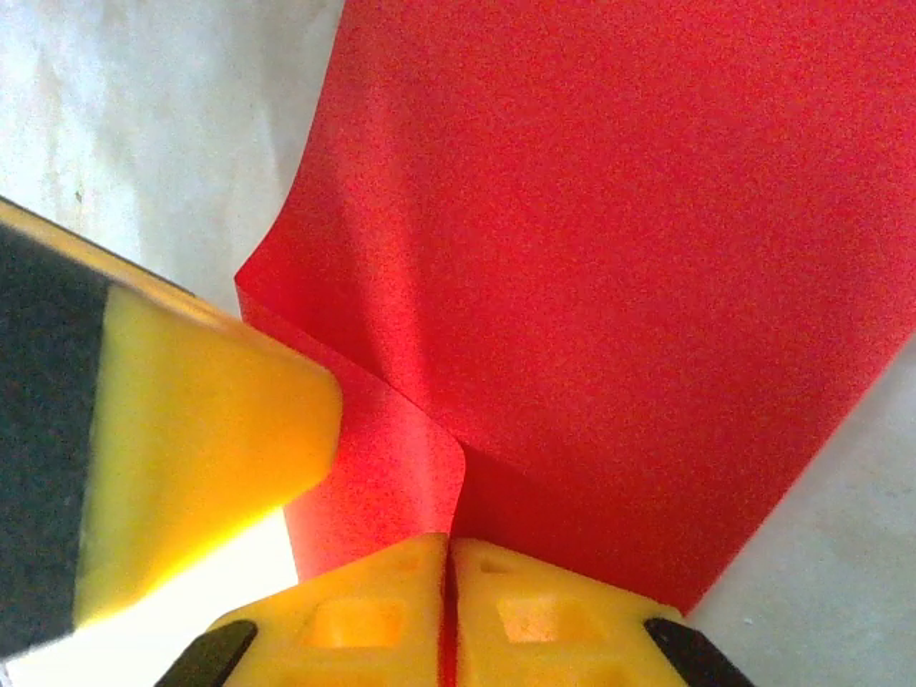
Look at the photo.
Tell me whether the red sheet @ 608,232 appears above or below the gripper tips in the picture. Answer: above
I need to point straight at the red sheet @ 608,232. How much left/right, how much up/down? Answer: right: 2.0 cm, then up: 5.4 cm
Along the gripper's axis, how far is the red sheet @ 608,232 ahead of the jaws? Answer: approx. 0.6 cm
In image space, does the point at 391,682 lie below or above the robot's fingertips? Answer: below
